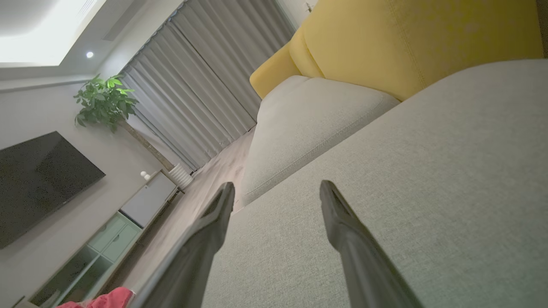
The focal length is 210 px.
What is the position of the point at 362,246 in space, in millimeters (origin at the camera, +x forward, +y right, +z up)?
(71, 30, -26)

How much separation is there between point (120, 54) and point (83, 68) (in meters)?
0.588

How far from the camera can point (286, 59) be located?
8.184 feet

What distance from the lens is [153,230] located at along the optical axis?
2.649 m

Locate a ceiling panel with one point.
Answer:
(39, 29)

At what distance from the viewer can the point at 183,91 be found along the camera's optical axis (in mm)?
3536

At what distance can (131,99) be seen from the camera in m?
2.961

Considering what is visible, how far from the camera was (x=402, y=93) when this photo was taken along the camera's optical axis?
1.815ft

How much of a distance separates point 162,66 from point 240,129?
160.7 centimetres

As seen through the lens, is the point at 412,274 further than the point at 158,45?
No

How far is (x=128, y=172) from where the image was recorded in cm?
294.5

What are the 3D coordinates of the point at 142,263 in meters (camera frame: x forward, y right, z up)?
(1.936, -1.229, -0.869)

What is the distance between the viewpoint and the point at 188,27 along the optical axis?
3139 mm

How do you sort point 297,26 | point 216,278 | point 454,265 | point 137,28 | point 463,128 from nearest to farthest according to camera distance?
point 454,265
point 463,128
point 216,278
point 297,26
point 137,28

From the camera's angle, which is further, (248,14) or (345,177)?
(248,14)

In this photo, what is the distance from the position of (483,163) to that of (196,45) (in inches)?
152.69

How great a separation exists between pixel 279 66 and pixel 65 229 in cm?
284.4

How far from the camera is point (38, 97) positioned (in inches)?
94.96
